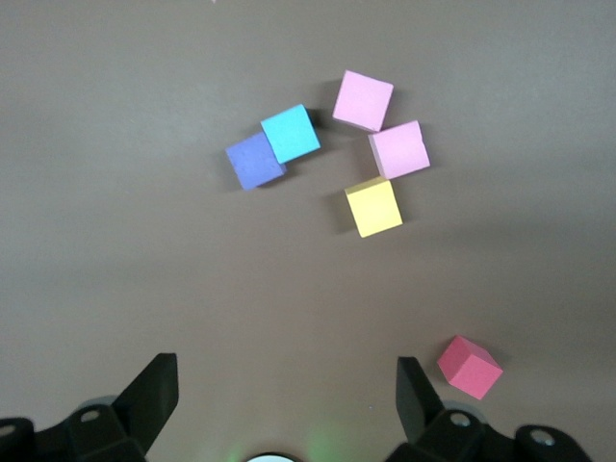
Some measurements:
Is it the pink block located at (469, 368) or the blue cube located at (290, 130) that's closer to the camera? the blue cube
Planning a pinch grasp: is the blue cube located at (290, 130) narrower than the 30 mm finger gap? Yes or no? no
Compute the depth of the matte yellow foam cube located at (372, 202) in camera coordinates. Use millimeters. 507 mm
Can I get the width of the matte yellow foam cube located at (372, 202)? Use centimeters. 6.0 cm
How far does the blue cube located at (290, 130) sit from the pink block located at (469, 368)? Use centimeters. 43.7 cm
